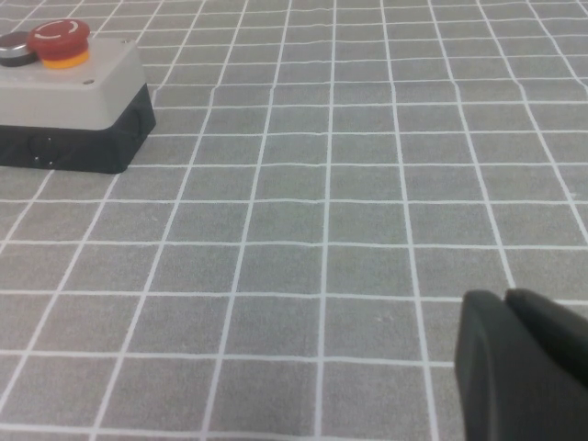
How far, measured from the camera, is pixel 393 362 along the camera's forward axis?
0.258 meters

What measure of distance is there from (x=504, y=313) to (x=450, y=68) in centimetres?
41.5

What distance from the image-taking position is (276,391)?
9.89 inches

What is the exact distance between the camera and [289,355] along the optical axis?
265mm

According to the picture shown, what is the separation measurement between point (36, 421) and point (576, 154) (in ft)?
1.152

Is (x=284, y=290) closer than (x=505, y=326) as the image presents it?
No

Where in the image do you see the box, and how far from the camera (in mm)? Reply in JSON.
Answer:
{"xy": [74, 102], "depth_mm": 349}

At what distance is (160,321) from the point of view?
286 mm

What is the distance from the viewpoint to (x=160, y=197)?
363 millimetres

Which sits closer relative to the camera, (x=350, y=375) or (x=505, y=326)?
(x=505, y=326)

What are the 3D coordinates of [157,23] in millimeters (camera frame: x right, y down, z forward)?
(-134, -212, 582)

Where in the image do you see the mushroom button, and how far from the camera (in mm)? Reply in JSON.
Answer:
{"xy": [58, 41], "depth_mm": 345}

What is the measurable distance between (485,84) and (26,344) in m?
0.375

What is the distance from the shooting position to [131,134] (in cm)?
39.2

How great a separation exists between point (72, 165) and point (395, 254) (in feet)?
0.757

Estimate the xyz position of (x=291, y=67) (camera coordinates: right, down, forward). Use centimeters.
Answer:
(0.4, -14.1, 49.0)

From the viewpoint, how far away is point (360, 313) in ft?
0.922

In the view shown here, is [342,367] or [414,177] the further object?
[414,177]

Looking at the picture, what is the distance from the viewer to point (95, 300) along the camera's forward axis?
0.983 feet
